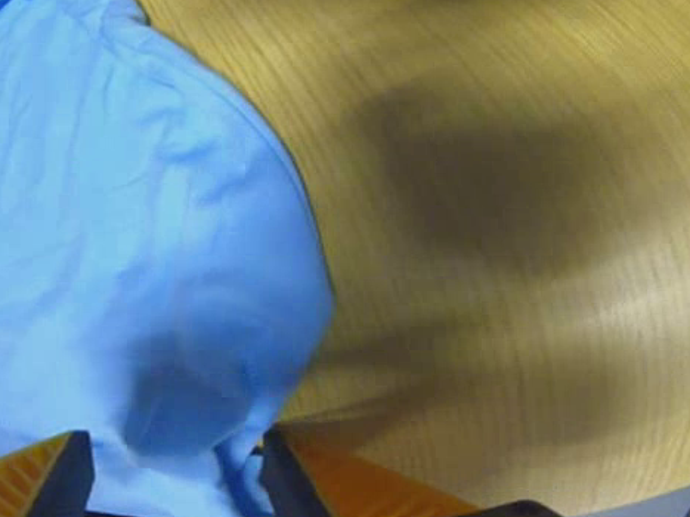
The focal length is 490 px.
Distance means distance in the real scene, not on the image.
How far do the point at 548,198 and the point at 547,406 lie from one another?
7.5 cm

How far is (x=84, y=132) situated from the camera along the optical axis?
180 millimetres

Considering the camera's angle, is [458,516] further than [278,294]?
No

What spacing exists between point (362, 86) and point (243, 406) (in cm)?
13.8

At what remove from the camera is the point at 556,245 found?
14.3 cm

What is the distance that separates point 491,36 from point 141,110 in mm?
141

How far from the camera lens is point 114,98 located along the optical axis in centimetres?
17.5

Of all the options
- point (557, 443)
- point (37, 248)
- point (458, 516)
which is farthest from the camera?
point (37, 248)

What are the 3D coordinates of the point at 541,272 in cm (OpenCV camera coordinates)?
(6.5, 0.5, 14.5)

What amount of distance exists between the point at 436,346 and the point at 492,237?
1.73 inches

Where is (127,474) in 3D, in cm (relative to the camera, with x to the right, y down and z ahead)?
(-9.2, 11.7, 18.2)

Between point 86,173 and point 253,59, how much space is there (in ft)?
0.31

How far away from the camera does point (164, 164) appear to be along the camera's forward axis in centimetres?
17.1

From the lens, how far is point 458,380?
0.507ft

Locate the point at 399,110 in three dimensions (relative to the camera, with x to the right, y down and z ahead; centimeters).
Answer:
(2.1, -5.6, 15.5)

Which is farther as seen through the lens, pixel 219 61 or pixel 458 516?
pixel 219 61

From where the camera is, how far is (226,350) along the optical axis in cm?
16.7

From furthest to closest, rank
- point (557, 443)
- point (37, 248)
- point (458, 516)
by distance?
point (37, 248), point (557, 443), point (458, 516)

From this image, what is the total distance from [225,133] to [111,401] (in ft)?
0.46

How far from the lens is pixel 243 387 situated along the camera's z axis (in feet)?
0.55

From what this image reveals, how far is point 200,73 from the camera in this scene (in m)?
0.17

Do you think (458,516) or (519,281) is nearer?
(458,516)

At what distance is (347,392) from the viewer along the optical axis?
6.51 inches
